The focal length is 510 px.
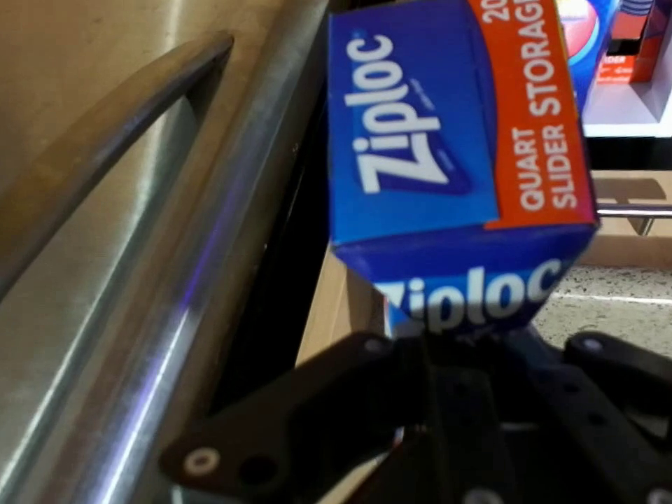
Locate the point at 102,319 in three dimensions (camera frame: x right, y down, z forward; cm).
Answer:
(-12.2, 3.5, 27.2)

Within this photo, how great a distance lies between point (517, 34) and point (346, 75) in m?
0.036

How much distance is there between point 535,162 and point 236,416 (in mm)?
74

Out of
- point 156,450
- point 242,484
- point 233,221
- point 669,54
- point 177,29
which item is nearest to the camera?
point 242,484

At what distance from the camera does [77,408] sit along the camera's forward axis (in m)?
0.246

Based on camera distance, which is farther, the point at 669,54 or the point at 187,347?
the point at 669,54

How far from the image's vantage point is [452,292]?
0.109 meters

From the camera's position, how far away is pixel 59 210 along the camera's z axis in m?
0.223

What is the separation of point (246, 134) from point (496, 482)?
0.958ft

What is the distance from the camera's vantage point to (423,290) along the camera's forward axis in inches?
4.26

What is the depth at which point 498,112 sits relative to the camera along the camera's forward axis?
0.099 m

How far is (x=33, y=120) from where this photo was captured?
0.359 m

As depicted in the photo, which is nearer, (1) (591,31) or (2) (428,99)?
(2) (428,99)

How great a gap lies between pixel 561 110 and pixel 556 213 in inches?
0.85

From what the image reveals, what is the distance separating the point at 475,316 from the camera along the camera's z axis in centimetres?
11.7

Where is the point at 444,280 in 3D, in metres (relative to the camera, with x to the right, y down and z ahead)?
(0.022, 0.006, 0.104)

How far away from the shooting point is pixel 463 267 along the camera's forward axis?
0.328 feet

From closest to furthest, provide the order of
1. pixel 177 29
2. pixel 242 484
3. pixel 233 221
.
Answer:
pixel 242 484, pixel 233 221, pixel 177 29

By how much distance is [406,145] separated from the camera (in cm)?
9.9

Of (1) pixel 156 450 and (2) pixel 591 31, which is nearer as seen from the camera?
(1) pixel 156 450

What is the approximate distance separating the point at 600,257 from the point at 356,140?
15.75 inches

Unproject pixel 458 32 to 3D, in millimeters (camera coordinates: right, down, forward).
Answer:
(26, -46, 106)

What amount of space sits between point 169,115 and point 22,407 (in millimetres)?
187
